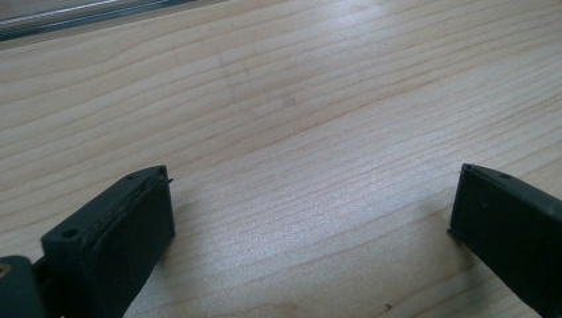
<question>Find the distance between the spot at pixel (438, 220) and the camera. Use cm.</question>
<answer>9.7 centimetres</answer>
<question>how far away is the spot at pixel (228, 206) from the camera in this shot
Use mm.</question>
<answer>101 millimetres</answer>
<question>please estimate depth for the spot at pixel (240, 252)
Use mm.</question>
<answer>94 millimetres</answer>
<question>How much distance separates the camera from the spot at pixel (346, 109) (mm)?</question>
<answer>118 millimetres</answer>
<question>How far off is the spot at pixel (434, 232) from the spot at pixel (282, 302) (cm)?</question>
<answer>5.5 centimetres</answer>
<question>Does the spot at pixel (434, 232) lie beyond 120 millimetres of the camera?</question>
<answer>no</answer>
